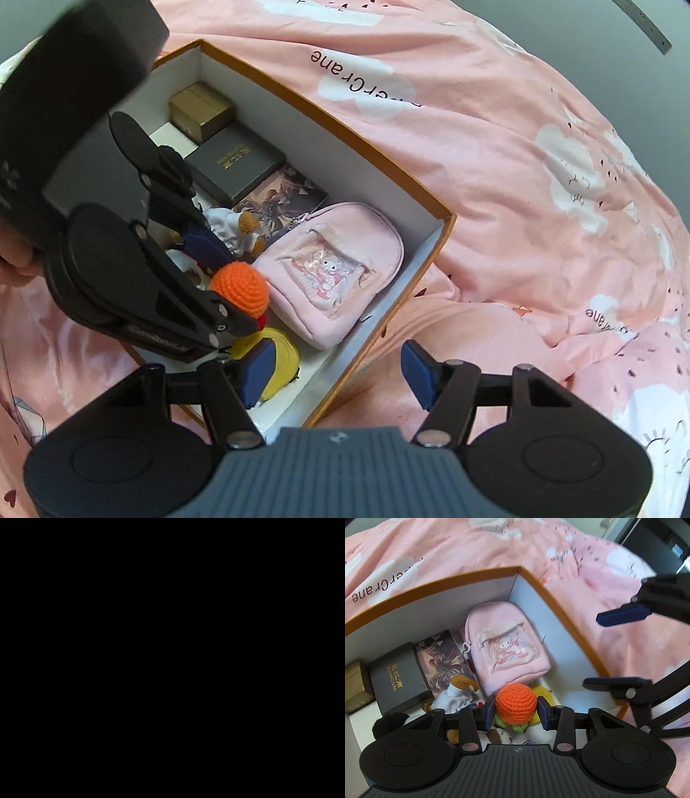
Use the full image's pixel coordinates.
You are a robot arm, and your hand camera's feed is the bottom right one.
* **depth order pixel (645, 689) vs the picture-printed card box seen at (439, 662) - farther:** picture-printed card box seen at (439, 662)
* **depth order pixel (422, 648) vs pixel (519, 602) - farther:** pixel (519, 602)
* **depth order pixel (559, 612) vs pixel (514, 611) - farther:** pixel (514, 611)
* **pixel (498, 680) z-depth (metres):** 0.169
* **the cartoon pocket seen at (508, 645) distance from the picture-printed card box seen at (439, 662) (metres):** 0.090
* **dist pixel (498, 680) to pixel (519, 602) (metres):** 0.115
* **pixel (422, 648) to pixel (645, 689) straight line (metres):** 0.235
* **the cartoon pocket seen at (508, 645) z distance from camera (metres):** 0.186
